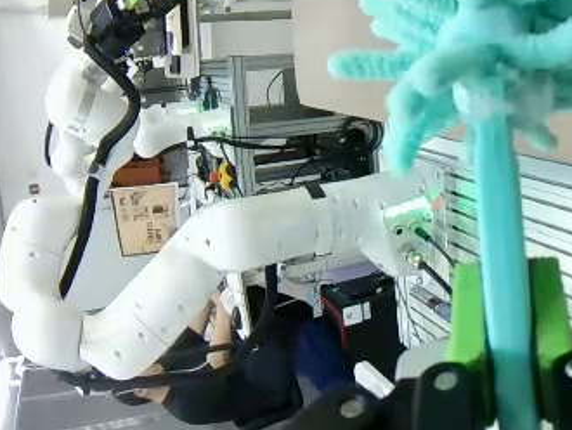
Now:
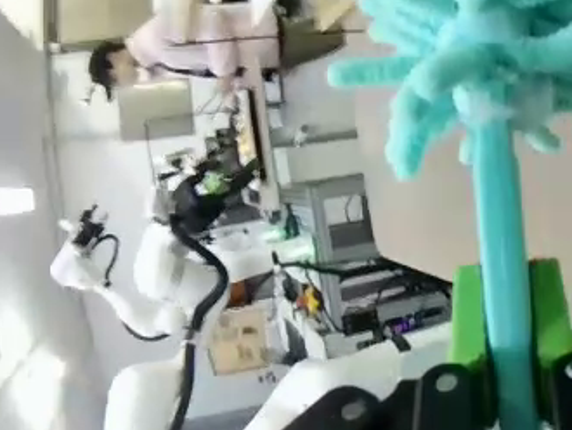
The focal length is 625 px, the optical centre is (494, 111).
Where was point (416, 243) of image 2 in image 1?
[339, 82]
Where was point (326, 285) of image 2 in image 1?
[241, 160]
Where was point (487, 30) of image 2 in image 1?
moved
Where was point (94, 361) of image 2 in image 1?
hidden
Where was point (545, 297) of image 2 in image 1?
on the gripper
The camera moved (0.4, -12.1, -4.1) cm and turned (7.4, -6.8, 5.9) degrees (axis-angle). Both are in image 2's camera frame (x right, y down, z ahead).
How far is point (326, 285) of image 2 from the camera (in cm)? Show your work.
In image 1: (241, 160)
Lens distortion: too large to triangulate
Estimated depth ≈ 233.2 cm
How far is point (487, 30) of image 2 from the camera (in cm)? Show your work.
In image 1: it moved, so can't triangulate
Estimated depth ≈ 12.9 cm
